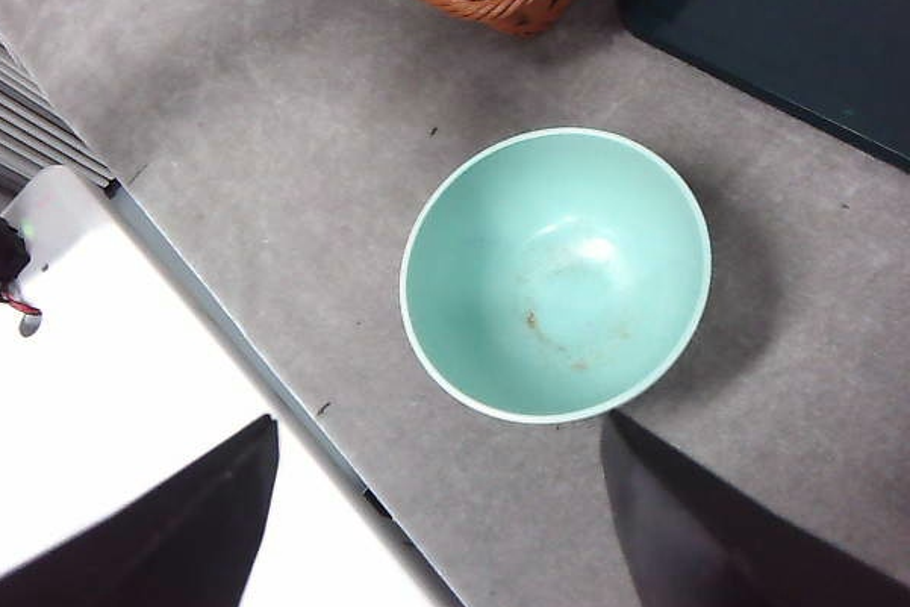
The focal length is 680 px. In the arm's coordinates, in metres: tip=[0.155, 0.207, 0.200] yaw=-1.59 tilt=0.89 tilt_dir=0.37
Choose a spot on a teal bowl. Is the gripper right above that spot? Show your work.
Teal bowl: pixel (557, 258)
Where the gripper would land: (626, 518)
Offset right in the picture ≈ -0.017 m
Offset up in the picture ≈ 0.113 m
Picture right, in the arm's axes = (cos(yaw), sin(yaw)) = (cos(-1.59), sin(-1.59)) = (-0.019, -1.000)
Picture up, in the arm's axes = (-sin(yaw), cos(yaw)) = (1.000, -0.019)
Move = offset right × picture right + offset up × picture up = -0.017 × (-0.019, -1.000) + 0.113 × (1.000, -0.019) = (0.113, 0.015) m
New position = tip + move = (0.155, 0.207) + (0.113, 0.015) = (0.268, 0.222) m
Distance to move = √(0.113² + 0.015²) = 0.114 m
Lined up (within 0.02 m)? 0.114 ≥ 0.02, so no
